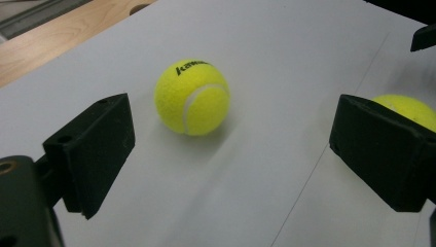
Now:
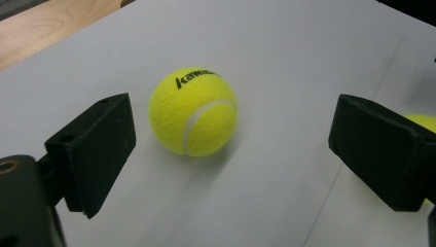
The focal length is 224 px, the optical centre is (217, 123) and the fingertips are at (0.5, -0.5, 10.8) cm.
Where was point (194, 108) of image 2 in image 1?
[191, 90]
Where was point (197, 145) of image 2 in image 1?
[195, 122]
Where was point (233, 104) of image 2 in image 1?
[225, 88]
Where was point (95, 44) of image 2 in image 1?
[107, 47]
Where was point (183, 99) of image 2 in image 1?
[182, 83]
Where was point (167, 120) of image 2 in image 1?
[169, 101]
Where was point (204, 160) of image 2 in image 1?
[202, 140]
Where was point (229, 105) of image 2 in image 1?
[221, 89]
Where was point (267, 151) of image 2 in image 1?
[260, 133]
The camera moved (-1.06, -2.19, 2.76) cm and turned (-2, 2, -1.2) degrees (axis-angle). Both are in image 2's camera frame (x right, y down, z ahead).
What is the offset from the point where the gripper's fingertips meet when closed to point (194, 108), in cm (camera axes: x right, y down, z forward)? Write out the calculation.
In image 1: (191, 90)
Lens distortion: small
Corrected for the turn = (191, 90) rotated by (2, -2, 1.2) degrees = (184, 81)
Parallax in y = 81 - 108 = -27 px
Pixels from centre = 81 - 123 = -42 px
Depth = (focal length × move down - pixels from centre × move ahead) / parallax = (224 × (-2.19) - (-42) × 2.76) / (-27) = (-490.56 - (-115.92)) / (-27) = -374.64 / (-27) = 13.9 cm
Right of the camera = (x - centre x) × depth / focal length = (194 - 217) × 13.9 / 224 = -1.4 cm
Down from the camera = (y - centre y) × depth / focal length = (108 - 123) × 13.9 / 224 = -0.9 cm
From the fingertips = (right, down, depth) - fingertips = (-1.4, -0.9, 13.9) - (0.5, -0.5, 10.8) = (-1.9, -0.4, 3.1) cm
Between the fingers? no
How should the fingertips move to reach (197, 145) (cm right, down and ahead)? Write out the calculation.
In image 1: (195, 122)
Lens distortion: small
Corrected for the turn = (195, 122) rotated by (2, -2, 1.2) degrees = (187, 114)
Parallax in y = 114 - 145 = -31 px
Pixels from centre = 114 - 123 = -9 px
Depth = (focal length × move down - pixels from centre × move ahead) / parallax = (224 × (-2.19) - (-9) × 2.76) / (-31) = (-490.56 - (-24.84)) / (-31) = -465.72 / (-31) = 15.0 cm
Right of the camera = (x - centre x) × depth / focal length = (197 - 217) × 15.0 / 224 = -1.3 cm
Down from the camera = (y - centre y) × depth / focal length = (145 - 123) × 15.0 / 224 = 1.5 cm
From the fingertips = (right, down, depth) - fingertips = (-1.3, 1.5, 15.0) - (0.5, -0.5, 10.8) = (-1.8, 2.0, 4.2) cm
Between the fingers? no
